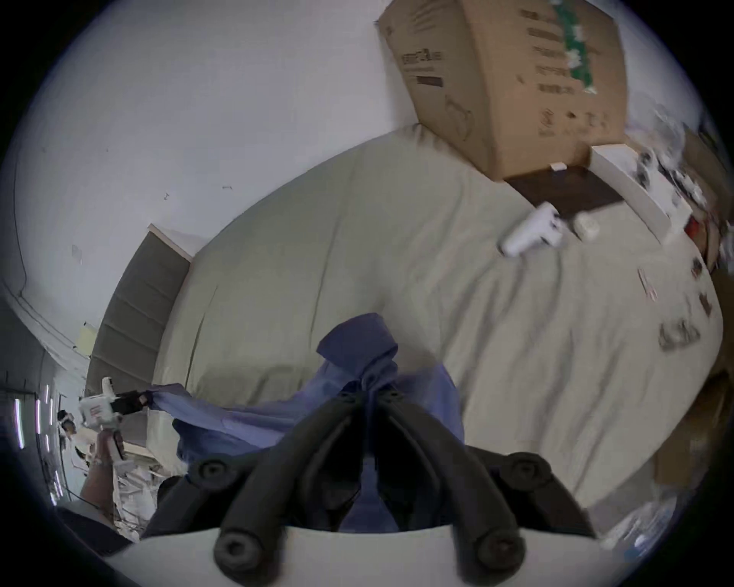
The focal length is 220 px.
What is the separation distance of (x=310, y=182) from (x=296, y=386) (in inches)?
28.61

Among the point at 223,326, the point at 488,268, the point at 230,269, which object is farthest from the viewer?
the point at 230,269

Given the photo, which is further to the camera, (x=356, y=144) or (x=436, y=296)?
(x=356, y=144)

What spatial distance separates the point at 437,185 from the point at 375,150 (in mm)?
388

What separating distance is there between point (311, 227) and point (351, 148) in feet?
1.69

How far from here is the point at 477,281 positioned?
293mm

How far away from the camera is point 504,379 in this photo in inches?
8.37

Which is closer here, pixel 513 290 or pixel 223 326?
pixel 513 290

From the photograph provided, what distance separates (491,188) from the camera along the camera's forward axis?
0.38 m

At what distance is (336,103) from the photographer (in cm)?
63.7

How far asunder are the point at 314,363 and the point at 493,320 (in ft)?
0.91

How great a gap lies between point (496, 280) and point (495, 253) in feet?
0.17

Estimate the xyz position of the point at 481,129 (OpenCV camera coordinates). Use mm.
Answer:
(241, -345, 328)

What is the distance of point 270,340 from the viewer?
0.40m

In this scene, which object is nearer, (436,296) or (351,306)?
(436,296)

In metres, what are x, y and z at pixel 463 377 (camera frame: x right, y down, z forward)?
(0.118, 0.102, 0.237)

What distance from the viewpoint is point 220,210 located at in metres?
0.93

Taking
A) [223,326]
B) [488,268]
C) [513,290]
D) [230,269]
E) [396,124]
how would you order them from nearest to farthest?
[513,290] → [488,268] → [223,326] → [230,269] → [396,124]

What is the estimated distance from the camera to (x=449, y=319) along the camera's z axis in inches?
11.13

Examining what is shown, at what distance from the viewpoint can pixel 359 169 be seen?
24.93 inches

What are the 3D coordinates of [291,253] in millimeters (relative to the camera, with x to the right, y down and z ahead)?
(-192, -103, 526)

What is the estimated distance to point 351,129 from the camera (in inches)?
29.17

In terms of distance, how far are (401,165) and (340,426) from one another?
64.2 centimetres
